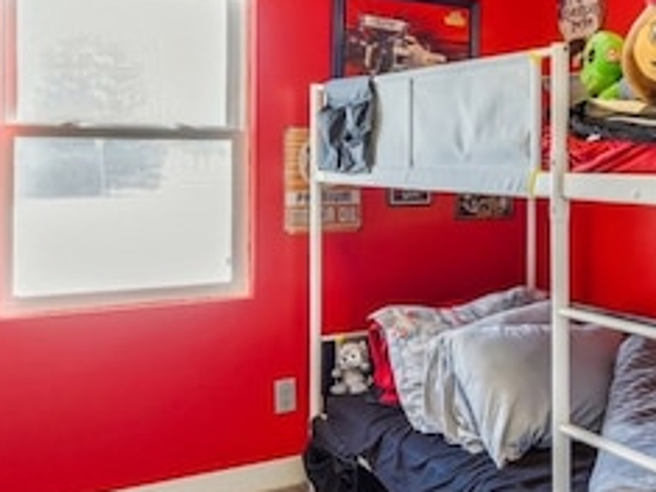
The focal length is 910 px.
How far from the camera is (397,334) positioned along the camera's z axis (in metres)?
3.39

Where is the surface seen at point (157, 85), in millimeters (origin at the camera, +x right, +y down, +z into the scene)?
(-596, -592, 3550)

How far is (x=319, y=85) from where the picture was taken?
3523 mm

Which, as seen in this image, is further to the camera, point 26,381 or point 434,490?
point 26,381

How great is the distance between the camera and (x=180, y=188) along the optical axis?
361 cm

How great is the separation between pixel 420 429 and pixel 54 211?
1491mm

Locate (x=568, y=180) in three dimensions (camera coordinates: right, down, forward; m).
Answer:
(0.56, -0.15, 2.04)

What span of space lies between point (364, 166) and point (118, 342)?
1.11 meters

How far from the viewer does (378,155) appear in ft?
9.98

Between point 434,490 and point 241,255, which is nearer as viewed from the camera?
point 434,490

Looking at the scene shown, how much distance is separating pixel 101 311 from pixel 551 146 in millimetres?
1925

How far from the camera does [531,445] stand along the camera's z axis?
8.65 ft

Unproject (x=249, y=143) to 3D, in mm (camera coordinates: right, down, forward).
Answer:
(-277, -391, 3621)

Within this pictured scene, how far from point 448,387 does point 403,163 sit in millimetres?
722

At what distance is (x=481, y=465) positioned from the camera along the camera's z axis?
2629 millimetres

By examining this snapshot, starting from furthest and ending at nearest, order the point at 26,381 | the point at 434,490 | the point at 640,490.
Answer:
the point at 26,381
the point at 434,490
the point at 640,490

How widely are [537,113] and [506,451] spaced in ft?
3.33

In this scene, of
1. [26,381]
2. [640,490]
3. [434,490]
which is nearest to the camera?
[640,490]

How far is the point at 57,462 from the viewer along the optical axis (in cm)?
344

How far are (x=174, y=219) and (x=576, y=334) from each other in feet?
5.33

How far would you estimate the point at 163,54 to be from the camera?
3551 mm

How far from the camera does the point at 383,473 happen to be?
3042mm

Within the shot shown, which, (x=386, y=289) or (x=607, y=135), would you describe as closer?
(x=607, y=135)
